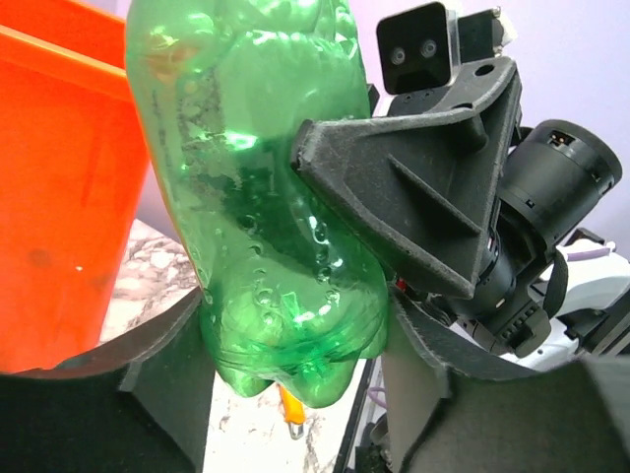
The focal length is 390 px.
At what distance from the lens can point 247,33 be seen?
8.5cm

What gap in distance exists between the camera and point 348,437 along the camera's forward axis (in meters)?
0.570

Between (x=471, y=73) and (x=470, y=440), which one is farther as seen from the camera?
(x=471, y=73)

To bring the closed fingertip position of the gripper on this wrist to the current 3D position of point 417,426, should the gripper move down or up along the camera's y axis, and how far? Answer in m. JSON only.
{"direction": "down", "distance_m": 0.024}

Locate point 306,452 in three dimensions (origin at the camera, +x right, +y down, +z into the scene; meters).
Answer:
(-0.016, 0.286, 0.519)

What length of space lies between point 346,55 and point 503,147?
78mm

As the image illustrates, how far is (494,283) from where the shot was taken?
22.3 centimetres

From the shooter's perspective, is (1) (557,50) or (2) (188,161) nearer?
(2) (188,161)

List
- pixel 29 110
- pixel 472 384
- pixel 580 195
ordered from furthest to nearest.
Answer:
1. pixel 29 110
2. pixel 580 195
3. pixel 472 384

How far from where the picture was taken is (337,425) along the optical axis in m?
0.580

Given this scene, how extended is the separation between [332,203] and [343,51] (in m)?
0.039

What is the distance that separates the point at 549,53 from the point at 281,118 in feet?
2.306

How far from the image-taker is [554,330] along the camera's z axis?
1.419ft

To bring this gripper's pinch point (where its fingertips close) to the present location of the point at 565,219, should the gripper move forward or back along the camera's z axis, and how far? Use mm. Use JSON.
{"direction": "forward", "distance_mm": 73}

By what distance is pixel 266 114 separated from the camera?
0.293 ft

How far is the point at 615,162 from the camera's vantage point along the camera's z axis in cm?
21.5

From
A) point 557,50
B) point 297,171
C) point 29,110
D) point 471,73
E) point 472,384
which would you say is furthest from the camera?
point 557,50

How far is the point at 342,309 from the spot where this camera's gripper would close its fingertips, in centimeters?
4.5

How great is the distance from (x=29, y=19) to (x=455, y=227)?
59.1cm

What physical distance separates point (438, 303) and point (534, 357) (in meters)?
0.255

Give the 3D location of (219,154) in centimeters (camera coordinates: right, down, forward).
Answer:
(-2.3, -2.0, 9.0)

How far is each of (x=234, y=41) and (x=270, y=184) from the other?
32 mm

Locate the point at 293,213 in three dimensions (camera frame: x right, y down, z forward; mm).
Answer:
(-6, -7, 97)

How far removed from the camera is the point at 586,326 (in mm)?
420

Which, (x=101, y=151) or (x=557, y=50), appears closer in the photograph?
(x=101, y=151)

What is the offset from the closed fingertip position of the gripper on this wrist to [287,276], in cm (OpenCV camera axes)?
(-0.1, -1.0, -4.8)

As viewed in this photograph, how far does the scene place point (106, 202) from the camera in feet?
1.178
